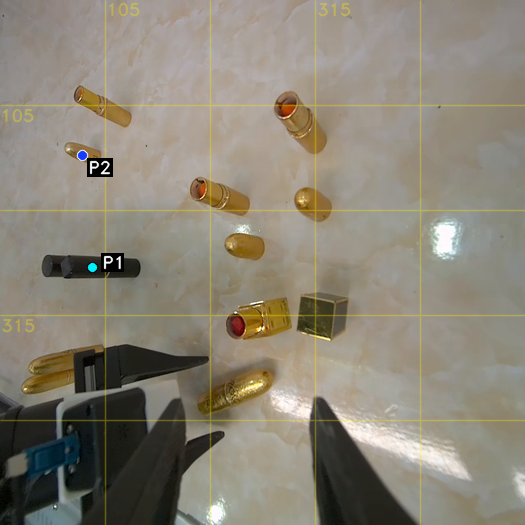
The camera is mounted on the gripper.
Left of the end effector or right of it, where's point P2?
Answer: left
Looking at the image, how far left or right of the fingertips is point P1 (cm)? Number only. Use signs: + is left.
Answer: +14.9
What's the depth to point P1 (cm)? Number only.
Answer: 27.9
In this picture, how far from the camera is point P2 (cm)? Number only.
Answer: 36.0
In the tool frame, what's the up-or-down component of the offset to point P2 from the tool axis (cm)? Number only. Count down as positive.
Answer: -2.6
